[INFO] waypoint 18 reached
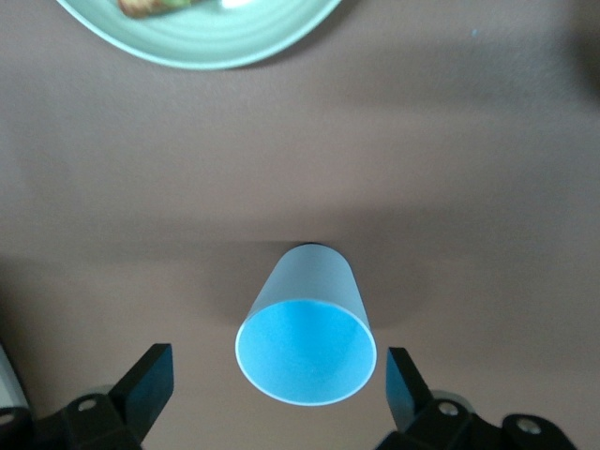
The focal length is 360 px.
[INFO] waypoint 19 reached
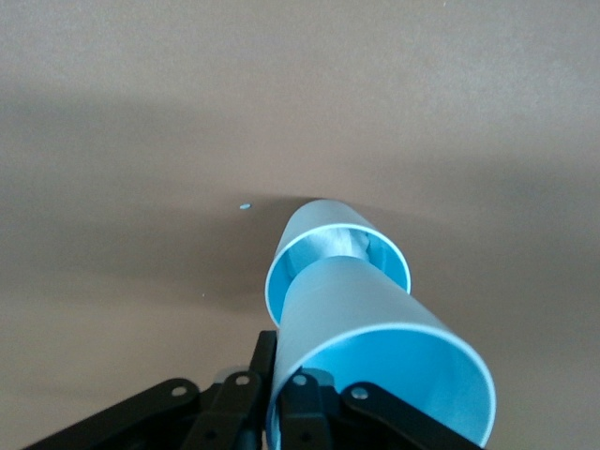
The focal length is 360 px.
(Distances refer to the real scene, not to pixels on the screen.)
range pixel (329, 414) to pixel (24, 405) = 336 millimeters
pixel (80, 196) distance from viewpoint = 250 millimeters
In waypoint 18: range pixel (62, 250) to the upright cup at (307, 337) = 202 millimeters
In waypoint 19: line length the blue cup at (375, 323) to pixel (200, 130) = 179 millimeters
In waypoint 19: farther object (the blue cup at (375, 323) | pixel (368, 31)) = pixel (368, 31)
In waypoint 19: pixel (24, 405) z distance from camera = 311 millimeters
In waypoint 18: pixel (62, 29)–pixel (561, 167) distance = 317 millimeters
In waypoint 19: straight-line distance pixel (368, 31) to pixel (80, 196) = 220 millimeters
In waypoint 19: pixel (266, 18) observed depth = 216 millimeters
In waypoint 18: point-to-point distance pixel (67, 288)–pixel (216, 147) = 180 millimeters
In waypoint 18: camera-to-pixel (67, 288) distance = 295 millimeters
